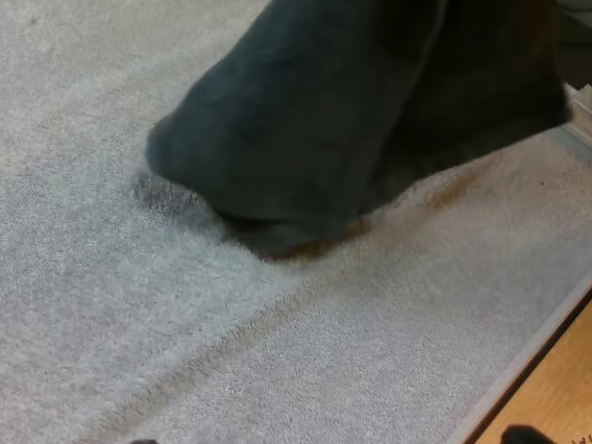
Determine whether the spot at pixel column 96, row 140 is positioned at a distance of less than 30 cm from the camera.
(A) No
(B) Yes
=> (A)
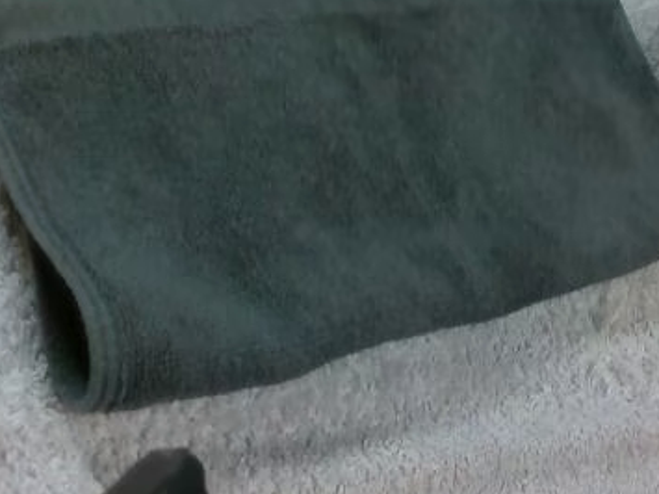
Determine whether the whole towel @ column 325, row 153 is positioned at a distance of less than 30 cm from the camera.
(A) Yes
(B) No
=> (B)
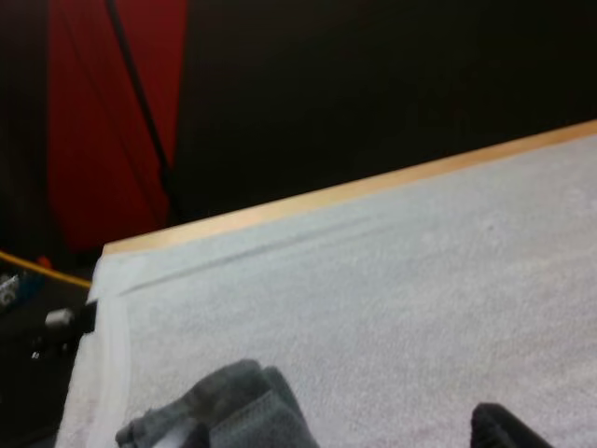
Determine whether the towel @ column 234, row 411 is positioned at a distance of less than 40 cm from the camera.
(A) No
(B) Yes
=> (A)
